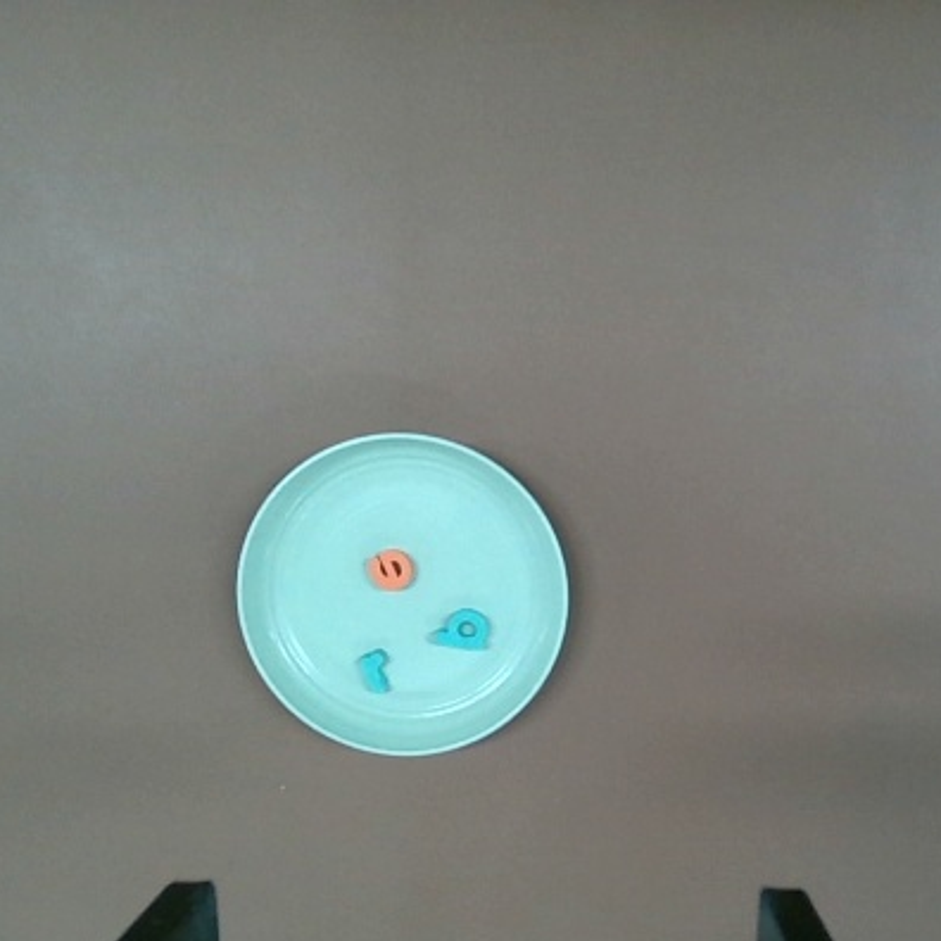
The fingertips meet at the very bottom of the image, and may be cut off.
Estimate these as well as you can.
Say whether the mint-green plate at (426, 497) is less than 85 cm from the pincer tips.
a) Yes b) No
-> a
